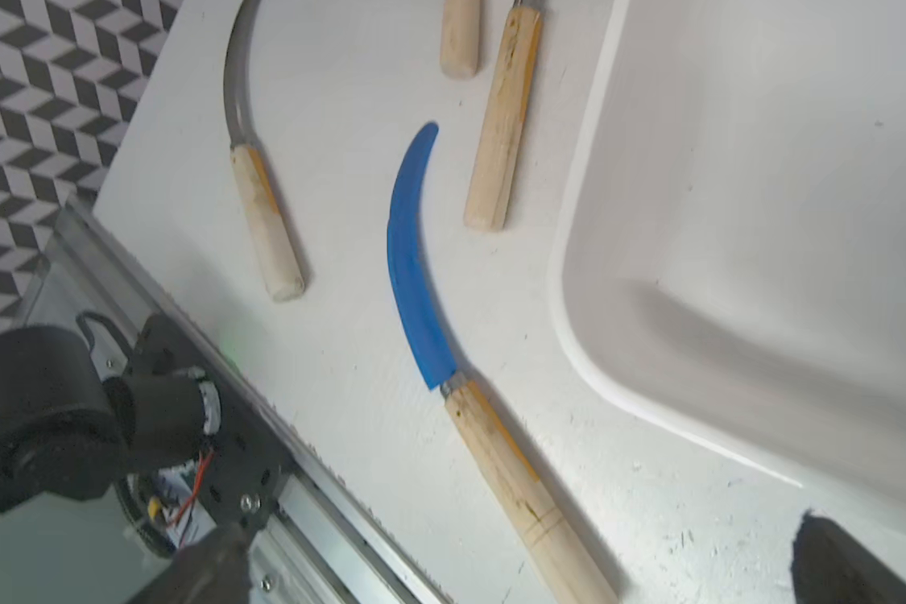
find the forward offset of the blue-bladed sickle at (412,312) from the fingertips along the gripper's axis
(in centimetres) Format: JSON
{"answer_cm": 21.7}
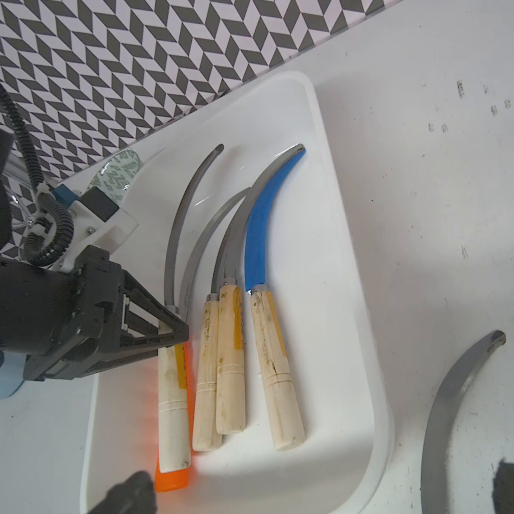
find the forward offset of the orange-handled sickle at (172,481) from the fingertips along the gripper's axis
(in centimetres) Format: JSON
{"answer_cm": 12.2}
